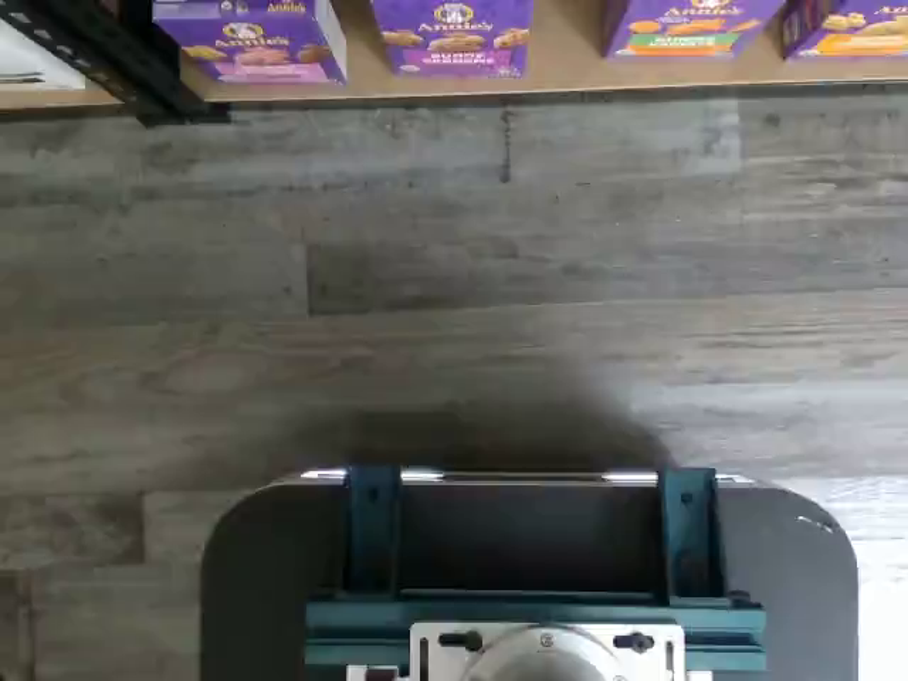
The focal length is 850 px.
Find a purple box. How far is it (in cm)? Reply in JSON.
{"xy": [244, 41], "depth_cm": 77.9}
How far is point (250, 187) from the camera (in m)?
0.995
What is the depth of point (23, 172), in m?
1.004
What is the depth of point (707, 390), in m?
0.978
